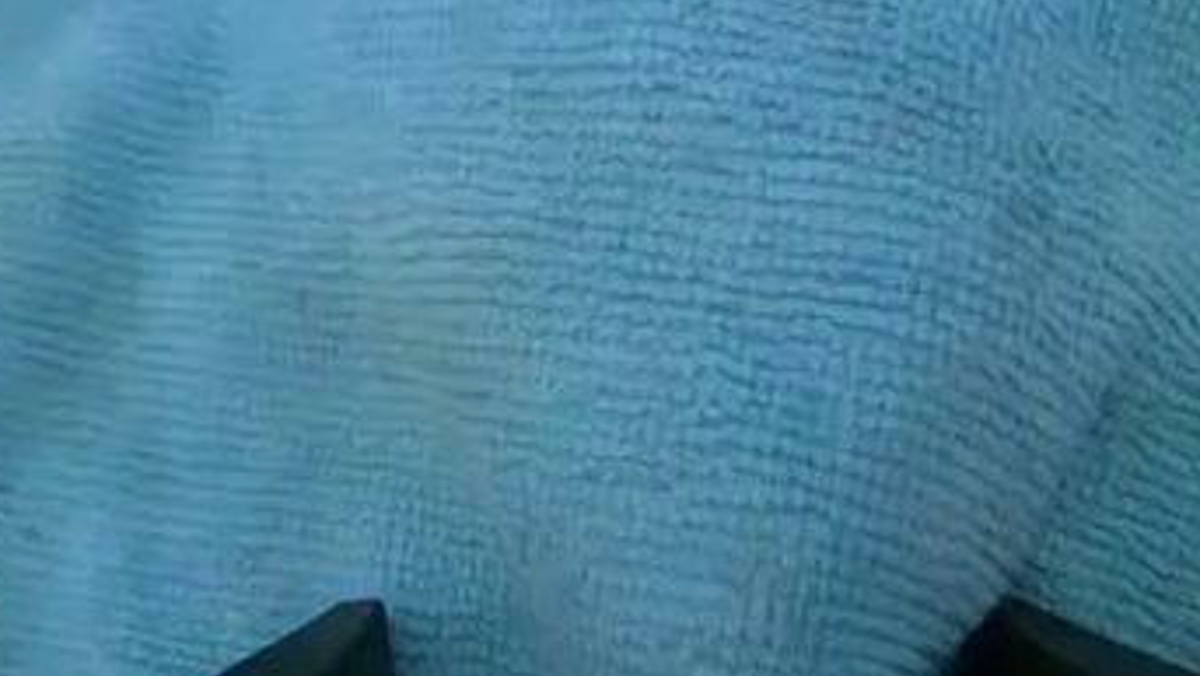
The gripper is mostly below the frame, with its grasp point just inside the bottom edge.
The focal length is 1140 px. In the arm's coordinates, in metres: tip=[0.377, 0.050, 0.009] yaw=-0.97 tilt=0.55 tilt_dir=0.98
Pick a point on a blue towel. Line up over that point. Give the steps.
Blue towel: pixel (669, 250)
Going straight down, the gripper lands at: (677, 672)
Error right in the picture: about 0.001 m
Error up in the picture: about 0.039 m
Picture right, in the arm's axes = (cos(yaw), sin(yaw)) = (cos(-0.97), sin(-0.97)) = (0.565, -0.825)
Picture up, in the arm's axes = (-sin(yaw), cos(yaw)) = (0.825, 0.565)
Move = error right * picture right + error up * picture up = 0.001 * (0.565, -0.825) + 0.039 * (0.825, 0.565) = (0.033, 0.021) m
Goal = tip + move = (0.377, 0.050) + (0.033, 0.021) = (0.410, 0.071) m
Length of the move = sqrt(0.033^2 + 0.021^2) = 0.039 m
Lined up to begin with (within 0.02 m)? 0.039 >= 0.02, so no
